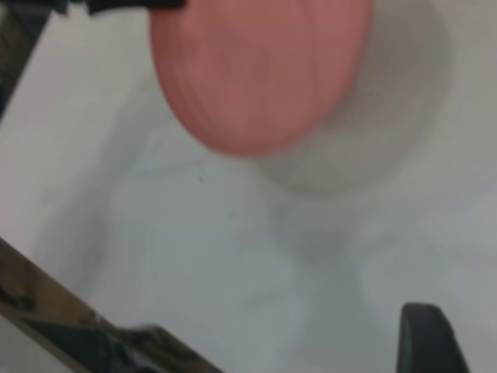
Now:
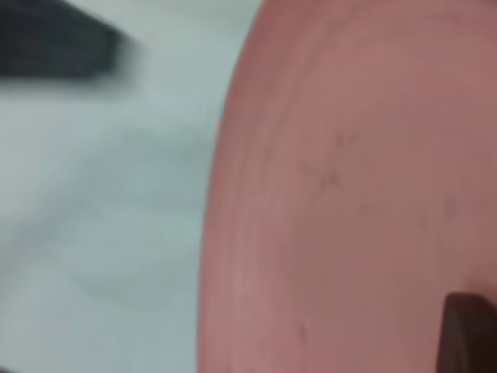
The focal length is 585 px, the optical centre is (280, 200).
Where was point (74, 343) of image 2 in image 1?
[200, 297]
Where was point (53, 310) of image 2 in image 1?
[175, 271]
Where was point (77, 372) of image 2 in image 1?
[207, 321]
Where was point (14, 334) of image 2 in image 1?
[139, 294]
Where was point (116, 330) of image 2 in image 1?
[239, 282]
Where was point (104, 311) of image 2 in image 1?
[225, 267]
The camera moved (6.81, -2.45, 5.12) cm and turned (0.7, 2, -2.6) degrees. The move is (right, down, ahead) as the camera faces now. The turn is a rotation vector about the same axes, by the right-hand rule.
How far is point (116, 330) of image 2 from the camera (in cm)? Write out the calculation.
Same point in image 1: (239, 282)
Lens distortion: small
Corrected for the turn = (239, 282) rotated by (-0.7, -2, 2.6) degrees = (214, 287)
Shift in x = 214 - 116 = 98 px
Pixels from centre = 214 - 280 = -66 px
Depth = (focal length * move right - pixels from centre * move ahead) / shift = (585 * 6.81 - (-66) * 5.12) / 98 = (3983.85 - (-337.92)) / 98 = 4321.77 / 98 = 44.1 cm
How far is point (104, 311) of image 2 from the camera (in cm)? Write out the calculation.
Same point in image 1: (225, 267)
Lens distortion: small
Corrected for the turn = (225, 267) rotated by (-0.7, -2, 2.6) degrees = (201, 271)
Shift in x = 201 - 104 = 97 px
Pixels from centre = 201 - 280 = -79 px
Depth = (focal length * move right - pixels from centre * move ahead) / shift = (585 * 6.81 - (-79) * 5.12) / 97 = (3983.85 - (-404.48)) / 97 = 4388.33 / 97 = 45.2 cm
